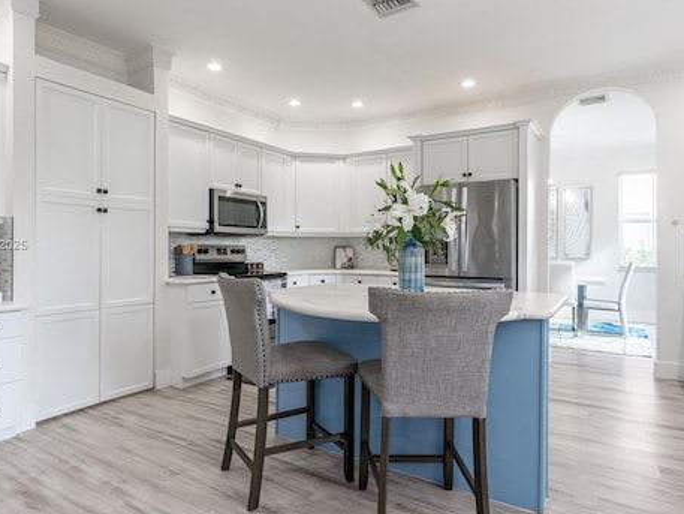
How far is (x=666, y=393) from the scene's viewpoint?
12.7 ft

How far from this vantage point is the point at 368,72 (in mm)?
4267

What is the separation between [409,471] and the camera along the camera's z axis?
2.41 meters

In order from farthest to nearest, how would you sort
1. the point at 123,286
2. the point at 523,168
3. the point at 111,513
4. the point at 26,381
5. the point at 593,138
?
the point at 593,138
the point at 523,168
the point at 123,286
the point at 26,381
the point at 111,513

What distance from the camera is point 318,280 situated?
5337mm

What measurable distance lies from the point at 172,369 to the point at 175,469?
1.54 meters

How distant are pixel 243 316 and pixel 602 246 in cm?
738

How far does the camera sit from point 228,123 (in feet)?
16.5

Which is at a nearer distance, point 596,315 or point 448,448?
point 448,448

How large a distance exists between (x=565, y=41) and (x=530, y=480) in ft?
10.5

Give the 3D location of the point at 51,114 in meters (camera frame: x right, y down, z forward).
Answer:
(-1.93, -0.94, 2.95)

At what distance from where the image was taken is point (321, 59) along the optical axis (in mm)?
3942

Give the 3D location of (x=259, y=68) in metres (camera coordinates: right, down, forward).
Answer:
(-0.75, -1.70, 4.11)

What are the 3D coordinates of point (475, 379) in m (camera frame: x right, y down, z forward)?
(0.49, 0.45, 1.76)

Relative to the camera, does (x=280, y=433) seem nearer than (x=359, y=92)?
Yes

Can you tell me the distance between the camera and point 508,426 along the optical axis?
7.00ft

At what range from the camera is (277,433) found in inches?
113

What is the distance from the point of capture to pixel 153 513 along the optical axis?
2.01 metres

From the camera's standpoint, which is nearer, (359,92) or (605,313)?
(359,92)

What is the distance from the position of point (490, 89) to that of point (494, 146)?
0.73 m

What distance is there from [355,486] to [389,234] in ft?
4.04

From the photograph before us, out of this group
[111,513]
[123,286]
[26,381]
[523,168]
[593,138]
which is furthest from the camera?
[593,138]

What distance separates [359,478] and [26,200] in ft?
8.47
